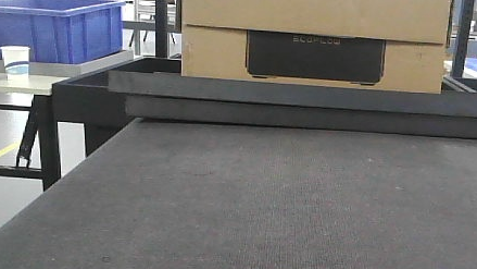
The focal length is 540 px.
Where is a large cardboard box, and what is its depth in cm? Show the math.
Location: (315, 13)
Edges: (178, 10), (448, 31)
Span in the image = sqrt((448 - 178)^2 + (31 - 10)^2) = 271 px
Physical span: about 46.2 cm
Distance = focal length * physical span / span in the image = 540 * 46.2 / 271 = 92.1 cm
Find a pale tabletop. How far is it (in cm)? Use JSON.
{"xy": [36, 82], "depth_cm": 131.4}
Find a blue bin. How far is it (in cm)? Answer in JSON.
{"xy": [44, 26], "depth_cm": 137.7}
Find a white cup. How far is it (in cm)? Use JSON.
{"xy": [14, 59], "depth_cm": 132.8}
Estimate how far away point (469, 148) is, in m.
0.880
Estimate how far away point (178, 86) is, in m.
0.891
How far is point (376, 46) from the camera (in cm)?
91.3
